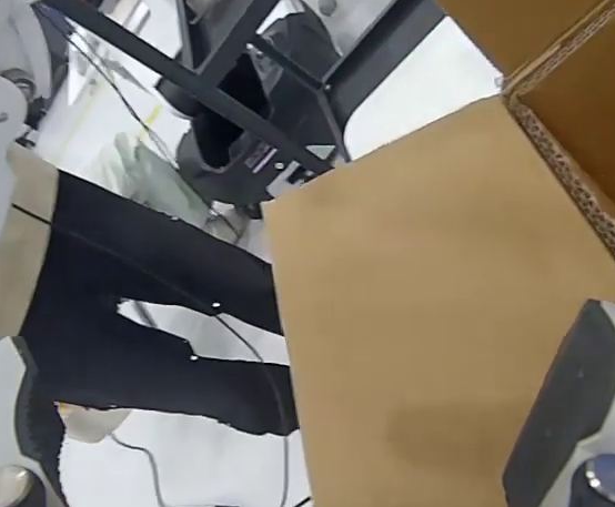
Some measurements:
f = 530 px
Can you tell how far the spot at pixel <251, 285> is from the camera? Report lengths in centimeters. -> I'd say 102.1 cm.
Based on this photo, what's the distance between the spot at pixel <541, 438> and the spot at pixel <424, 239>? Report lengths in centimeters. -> ~12.7 cm
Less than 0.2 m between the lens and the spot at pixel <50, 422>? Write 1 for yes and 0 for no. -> 1
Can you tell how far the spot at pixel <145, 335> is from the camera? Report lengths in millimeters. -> Roughly 938 mm.
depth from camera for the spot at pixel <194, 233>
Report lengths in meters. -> It's roughly 0.979 m from the lens.
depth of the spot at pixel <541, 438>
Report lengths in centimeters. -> Around 8.7 cm.
